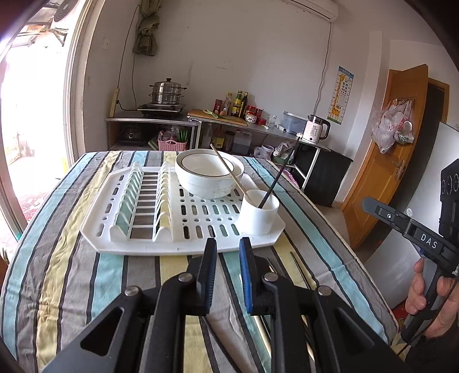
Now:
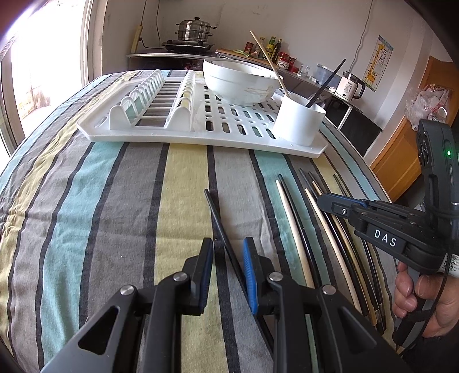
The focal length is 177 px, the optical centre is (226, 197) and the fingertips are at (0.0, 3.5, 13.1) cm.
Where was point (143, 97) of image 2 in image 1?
[130, 203]
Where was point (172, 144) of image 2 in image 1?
[161, 256]
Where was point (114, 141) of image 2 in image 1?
[117, 254]
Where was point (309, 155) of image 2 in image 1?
[266, 244]
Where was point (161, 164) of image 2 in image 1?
[157, 274]
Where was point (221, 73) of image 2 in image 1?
[191, 179]
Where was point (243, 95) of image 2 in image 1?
[211, 195]
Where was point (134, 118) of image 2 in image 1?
[127, 229]
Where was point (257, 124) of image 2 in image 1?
[224, 220]
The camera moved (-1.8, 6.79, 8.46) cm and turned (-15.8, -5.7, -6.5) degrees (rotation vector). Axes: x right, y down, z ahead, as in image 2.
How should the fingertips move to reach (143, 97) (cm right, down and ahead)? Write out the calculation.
Same point in image 1: (130, 203)
Lens distortion: too large to triangulate
Depth by eye ≈ 23.0 cm
Right of the camera ≈ -13.4 cm
Down from the camera ≈ -16.2 cm
From the fingertips = (right, down, depth) − fingertips = (-13.4, -16.2, 23.0) − (0.0, 3.5, 13.1) = (-13.4, -19.7, 9.9) cm
Between the fingers? no
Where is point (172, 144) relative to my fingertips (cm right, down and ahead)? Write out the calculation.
Same point in image 1: (161, 256)
Lens distortion: too large to triangulate
Depth by eye ≈ 19.3 cm
Right of the camera ≈ -6.3 cm
Down from the camera ≈ -6.1 cm
From the fingertips = (right, down, depth) − fingertips = (-6.3, -6.1, 19.3) − (0.0, 3.5, 13.1) = (-6.3, -9.6, 6.2) cm
Between the fingers? no
